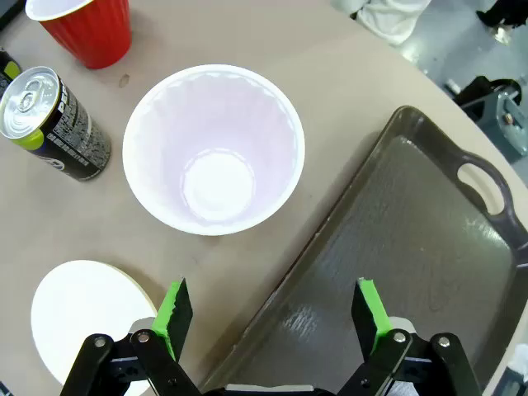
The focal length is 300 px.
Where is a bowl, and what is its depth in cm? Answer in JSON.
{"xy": [213, 143], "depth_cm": 23.9}
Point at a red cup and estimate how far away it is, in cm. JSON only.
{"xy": [92, 28], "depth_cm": 19.1}
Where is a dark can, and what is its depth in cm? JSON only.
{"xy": [43, 119], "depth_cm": 13.4}
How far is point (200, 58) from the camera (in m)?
0.275
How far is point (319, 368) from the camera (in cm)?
23.5
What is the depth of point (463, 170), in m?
0.282
